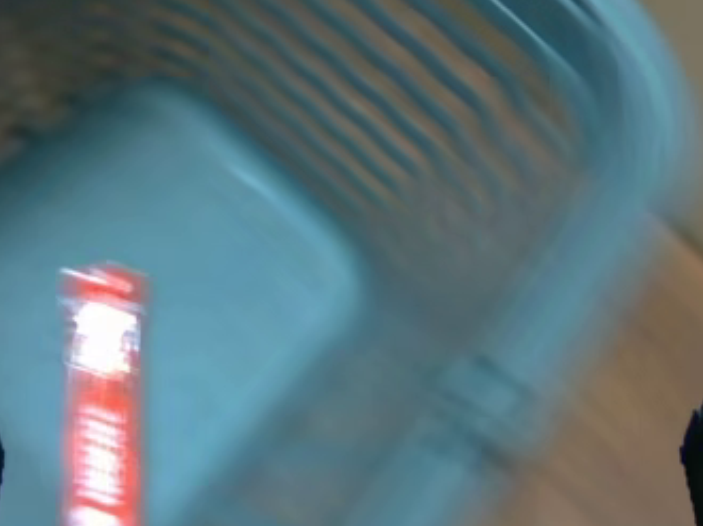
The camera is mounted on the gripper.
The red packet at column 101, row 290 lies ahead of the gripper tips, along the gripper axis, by 26.8cm.
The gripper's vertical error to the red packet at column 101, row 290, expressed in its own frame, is 16.0cm down.
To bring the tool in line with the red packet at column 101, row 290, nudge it left.
